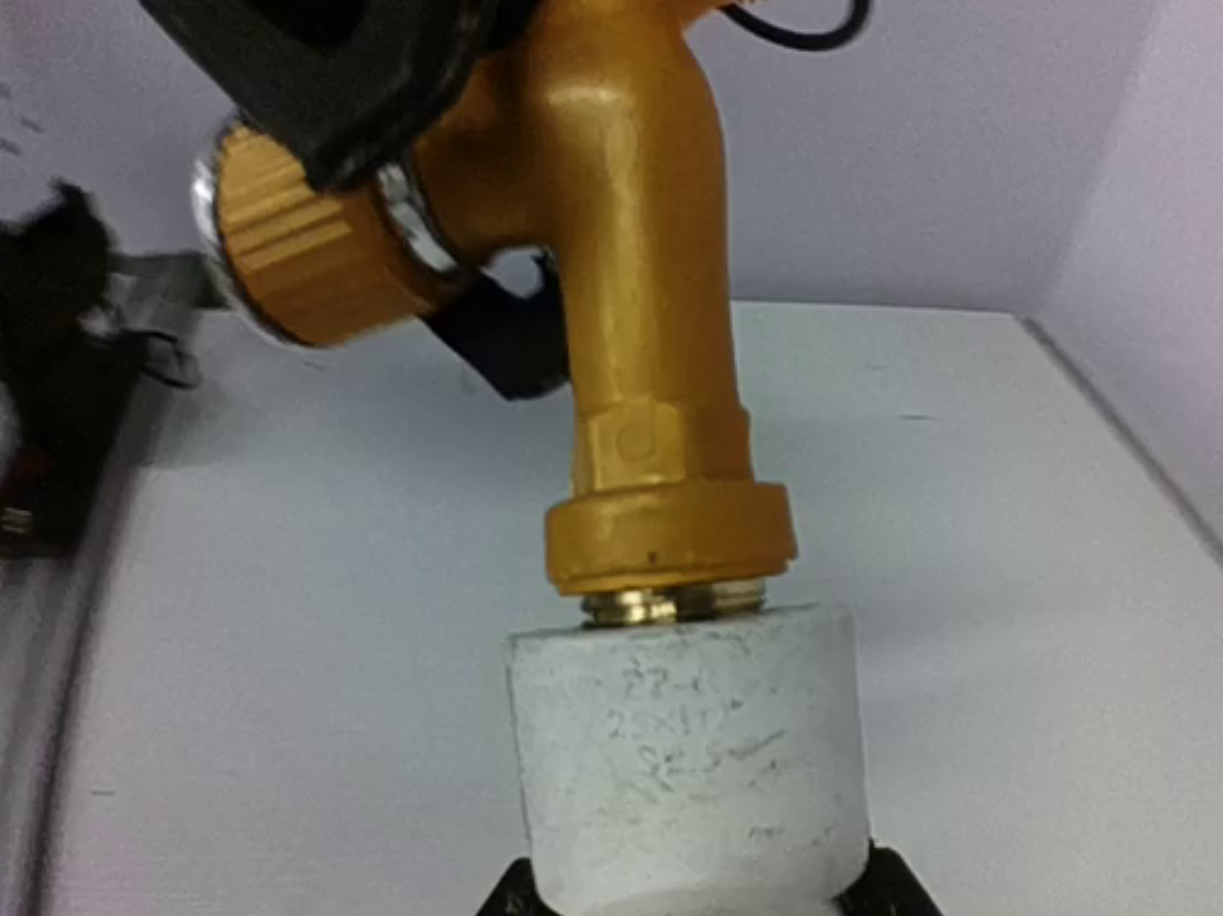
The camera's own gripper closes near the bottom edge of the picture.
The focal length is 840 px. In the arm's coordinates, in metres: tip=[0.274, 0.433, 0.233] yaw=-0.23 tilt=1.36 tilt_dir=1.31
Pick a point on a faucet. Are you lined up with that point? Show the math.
Faucet: pixel (635, 250)
Going straight down, the gripper lands at: (716, 890)
Offset right in the picture ≈ -0.016 m
Offset up in the picture ≈ 0.042 m
Picture right, in the arm's axes = (cos(yaw), sin(yaw)) = (cos(-0.23), sin(-0.23)) = (0.974, -0.228)
Picture up, in the arm's axes = (-sin(yaw), cos(yaw)) = (0.228, 0.974)
Move = offset right × picture right + offset up × picture up = -0.016 × (0.974, -0.228) + 0.042 × (0.228, 0.974) = (-0.006, 0.045) m
Target = tip + move = (0.274, 0.433) + (-0.006, 0.045) = (0.268, 0.478) m
Length of the move = √((-0.006)² + 0.045²) = 0.045 m
Lined up (within 0.02 m)? 0.045 ≥ 0.02, so no
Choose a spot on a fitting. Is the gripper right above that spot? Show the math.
Fitting: pixel (684, 777)
Going straight down, the gripper lands at: (716, 890)
Offset right in the picture ≈ -0.007 m
Offset up in the picture ≈ -0.001 m
Picture right, in the arm's axes = (cos(yaw), sin(yaw)) = (cos(-0.23), sin(-0.23)) = (0.974, -0.228)
Picture up, in the arm's axes = (-sin(yaw), cos(yaw)) = (0.228, 0.974)
Move = offset right × picture right + offset up × picture up = -0.007 × (0.974, -0.228) + (-0.001) × (0.228, 0.974) = (-0.007, 0.001) m
Target = tip + move = (0.274, 0.433) + (-0.007, 0.001) = (0.267, 0.434) m
Length of the move = √((-0.007)² + 0.001²) = 0.007 m
Lined up (within 0.02 m)? 0.007 < 0.02, so yes
